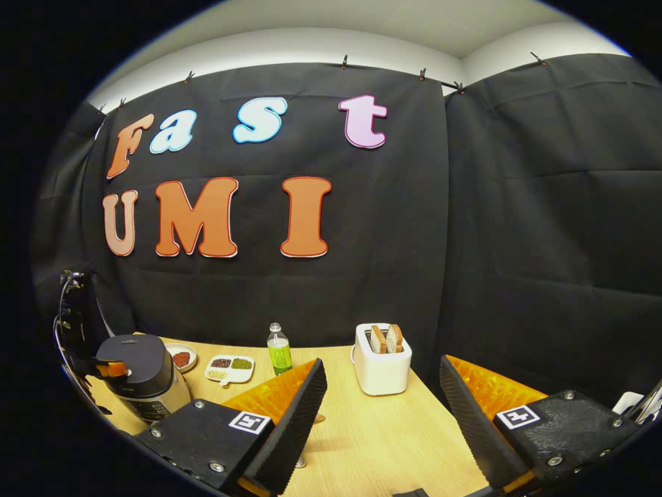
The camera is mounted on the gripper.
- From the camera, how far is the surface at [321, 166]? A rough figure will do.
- About 32 inches.
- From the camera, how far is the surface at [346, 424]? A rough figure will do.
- About 16 inches.
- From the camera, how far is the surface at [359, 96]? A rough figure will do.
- About 32 inches.
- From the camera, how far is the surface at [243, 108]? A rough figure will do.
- About 30 inches.
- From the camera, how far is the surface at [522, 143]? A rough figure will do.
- About 21 inches.
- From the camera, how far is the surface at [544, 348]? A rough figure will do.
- About 17 inches.
